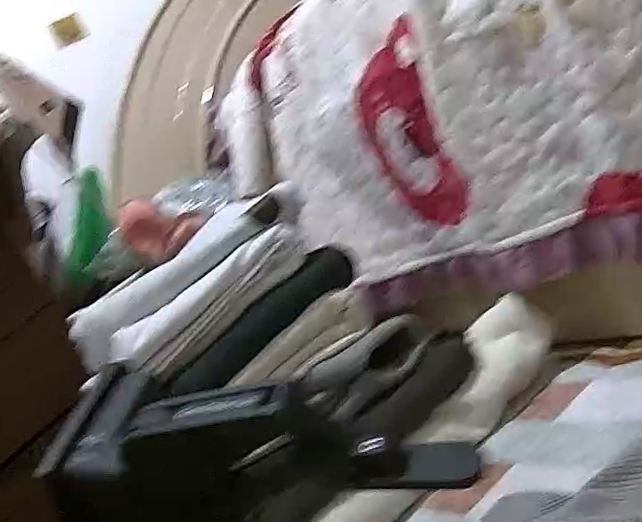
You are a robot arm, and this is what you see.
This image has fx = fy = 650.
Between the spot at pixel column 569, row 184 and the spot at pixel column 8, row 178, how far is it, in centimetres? 67.6 centimeters
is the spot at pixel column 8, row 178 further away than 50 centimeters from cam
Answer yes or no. yes
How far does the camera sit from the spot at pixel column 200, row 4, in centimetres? 154.8 centimeters
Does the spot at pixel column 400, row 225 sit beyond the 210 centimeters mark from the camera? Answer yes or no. no
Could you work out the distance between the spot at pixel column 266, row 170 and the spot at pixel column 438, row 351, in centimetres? 53.5 centimeters
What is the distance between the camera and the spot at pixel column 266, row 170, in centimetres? 108.6 centimeters
